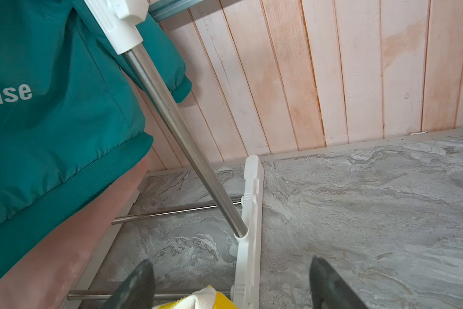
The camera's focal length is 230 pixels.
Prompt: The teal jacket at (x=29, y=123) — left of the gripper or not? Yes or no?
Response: Yes.

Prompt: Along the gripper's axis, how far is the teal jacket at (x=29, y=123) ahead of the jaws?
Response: 8.6 in.

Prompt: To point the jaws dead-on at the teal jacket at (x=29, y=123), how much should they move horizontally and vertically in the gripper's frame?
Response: Left: 10.7 in / down: 1.2 in.

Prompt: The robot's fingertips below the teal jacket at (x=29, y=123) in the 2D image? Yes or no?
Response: Yes.

